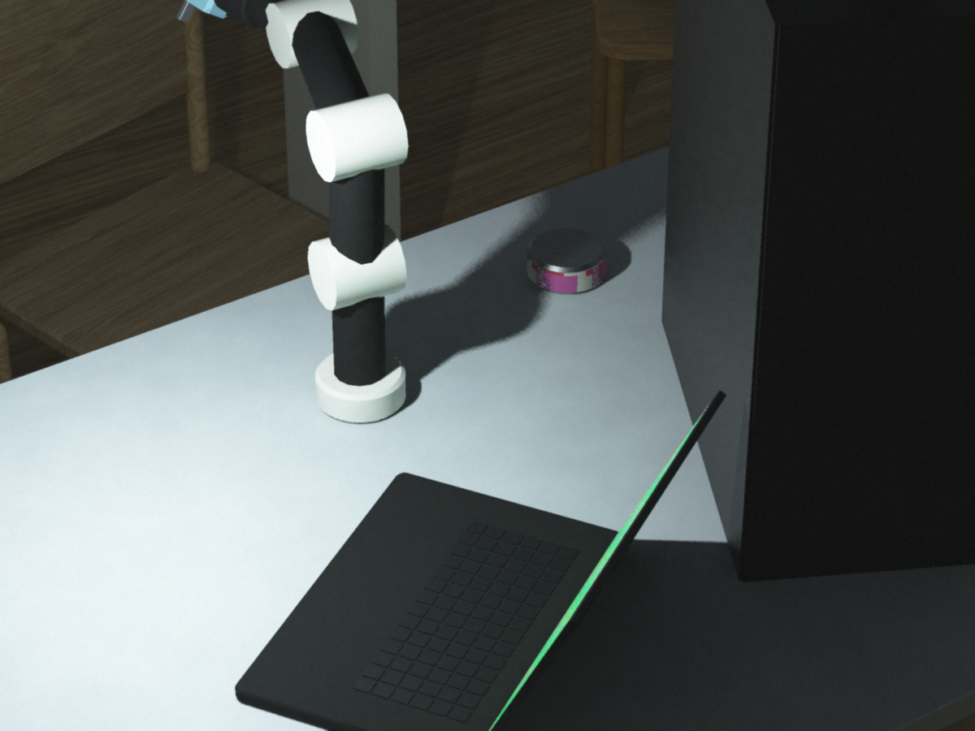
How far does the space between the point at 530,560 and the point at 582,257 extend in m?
0.488

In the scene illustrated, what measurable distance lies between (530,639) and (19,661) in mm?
468

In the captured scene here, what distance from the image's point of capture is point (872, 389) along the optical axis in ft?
8.905

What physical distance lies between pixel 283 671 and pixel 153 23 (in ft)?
5.098

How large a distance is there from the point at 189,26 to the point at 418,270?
0.969m

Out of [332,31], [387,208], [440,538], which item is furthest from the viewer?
[387,208]

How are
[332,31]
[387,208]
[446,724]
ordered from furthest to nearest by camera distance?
[387,208] → [332,31] → [446,724]

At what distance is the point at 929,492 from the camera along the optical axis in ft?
9.166

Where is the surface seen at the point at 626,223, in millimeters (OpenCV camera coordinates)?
(154, -158, 3335)

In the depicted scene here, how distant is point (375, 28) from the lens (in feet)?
13.942

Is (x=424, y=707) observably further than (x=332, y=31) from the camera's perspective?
No

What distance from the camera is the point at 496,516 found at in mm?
2891

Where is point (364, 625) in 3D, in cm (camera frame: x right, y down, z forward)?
(-11.4, 24.0, 276.1)

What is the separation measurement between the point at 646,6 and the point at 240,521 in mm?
1920

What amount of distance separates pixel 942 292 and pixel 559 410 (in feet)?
1.719

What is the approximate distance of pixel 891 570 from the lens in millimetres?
2845

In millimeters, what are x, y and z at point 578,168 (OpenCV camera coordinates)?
(155, -336, 5104)

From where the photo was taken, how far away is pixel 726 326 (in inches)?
110.27

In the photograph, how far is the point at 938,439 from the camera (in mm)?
2758

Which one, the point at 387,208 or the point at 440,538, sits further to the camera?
the point at 387,208

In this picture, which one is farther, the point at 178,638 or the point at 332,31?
the point at 332,31

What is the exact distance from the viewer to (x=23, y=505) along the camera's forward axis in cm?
292.4

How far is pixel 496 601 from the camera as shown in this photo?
2.787 meters
